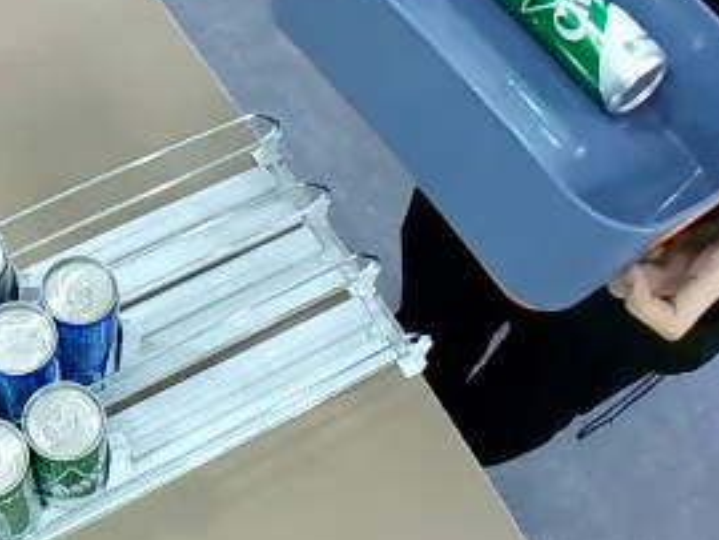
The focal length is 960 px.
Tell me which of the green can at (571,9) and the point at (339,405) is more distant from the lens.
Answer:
The point at (339,405) is further away.
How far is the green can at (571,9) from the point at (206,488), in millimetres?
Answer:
Somewhere around 428 mm.
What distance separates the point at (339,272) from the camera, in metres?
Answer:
0.810 m or so.
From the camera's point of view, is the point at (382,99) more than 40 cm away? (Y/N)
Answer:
Y
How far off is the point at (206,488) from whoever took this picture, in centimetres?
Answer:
Around 69.9 cm.
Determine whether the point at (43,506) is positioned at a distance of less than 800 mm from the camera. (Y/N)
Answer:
Y
